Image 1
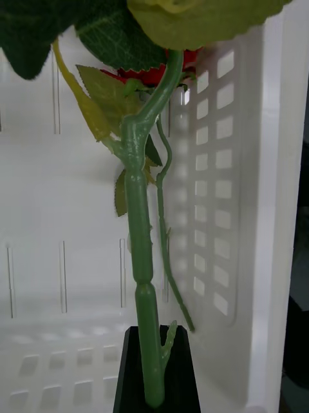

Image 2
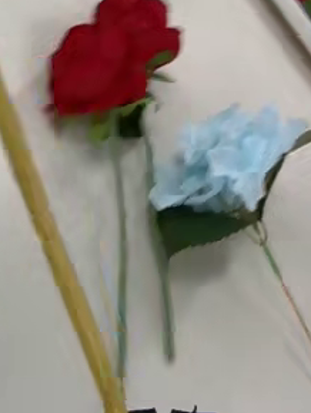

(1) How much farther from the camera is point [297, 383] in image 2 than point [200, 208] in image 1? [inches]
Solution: 10.0 inches
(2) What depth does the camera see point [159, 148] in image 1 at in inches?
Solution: ~10.3 inches
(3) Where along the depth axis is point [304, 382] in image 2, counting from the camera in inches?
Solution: ~20.3 inches
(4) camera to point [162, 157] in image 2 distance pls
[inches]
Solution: ~19.9 inches
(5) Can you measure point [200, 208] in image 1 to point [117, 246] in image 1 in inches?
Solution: ~3.7 inches
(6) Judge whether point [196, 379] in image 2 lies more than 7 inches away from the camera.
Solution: Yes
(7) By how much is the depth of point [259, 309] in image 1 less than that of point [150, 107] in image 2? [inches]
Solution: 13.3 inches
